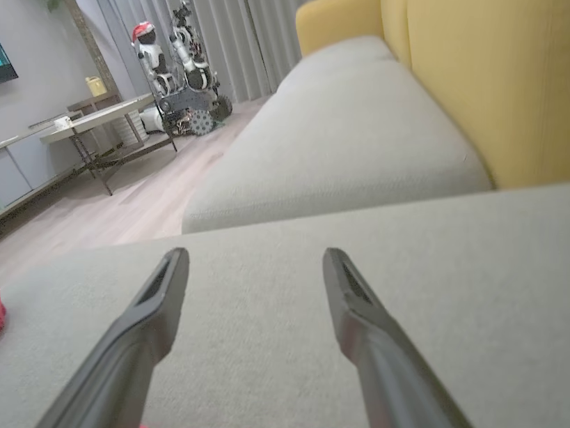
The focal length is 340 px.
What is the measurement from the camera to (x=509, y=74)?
0.487 meters

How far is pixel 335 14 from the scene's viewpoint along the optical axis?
250.1 cm

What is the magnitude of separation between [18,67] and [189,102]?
1.338m

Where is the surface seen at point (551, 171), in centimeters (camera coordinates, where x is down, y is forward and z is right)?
(-5.6, 48.6, 35.4)

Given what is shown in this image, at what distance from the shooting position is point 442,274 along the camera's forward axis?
0.959 feet

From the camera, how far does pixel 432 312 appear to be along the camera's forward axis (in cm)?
26.1

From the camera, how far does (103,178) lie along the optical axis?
6.870 ft

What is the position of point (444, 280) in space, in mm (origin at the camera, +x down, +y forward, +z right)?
(54, 287, 128)

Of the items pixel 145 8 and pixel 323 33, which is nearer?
pixel 323 33

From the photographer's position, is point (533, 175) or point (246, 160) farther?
point (246, 160)

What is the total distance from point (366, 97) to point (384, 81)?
189 mm

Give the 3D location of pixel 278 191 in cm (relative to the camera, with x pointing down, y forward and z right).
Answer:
(-4.1, 63.2, -1.2)

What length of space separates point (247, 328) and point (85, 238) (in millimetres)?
1609

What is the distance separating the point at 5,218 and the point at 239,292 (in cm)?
283.2

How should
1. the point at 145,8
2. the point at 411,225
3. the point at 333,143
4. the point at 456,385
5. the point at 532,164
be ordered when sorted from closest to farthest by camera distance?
the point at 456,385 → the point at 411,225 → the point at 532,164 → the point at 333,143 → the point at 145,8

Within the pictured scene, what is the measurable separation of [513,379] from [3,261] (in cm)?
216.6

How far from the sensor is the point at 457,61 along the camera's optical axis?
2.335 feet

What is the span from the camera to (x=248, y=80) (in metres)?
3.647

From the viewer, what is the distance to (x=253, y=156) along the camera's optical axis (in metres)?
0.766

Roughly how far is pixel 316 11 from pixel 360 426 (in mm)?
2805

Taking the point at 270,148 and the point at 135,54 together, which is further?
the point at 135,54

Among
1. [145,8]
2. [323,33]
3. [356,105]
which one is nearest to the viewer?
[356,105]

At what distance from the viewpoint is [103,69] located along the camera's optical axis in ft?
10.107
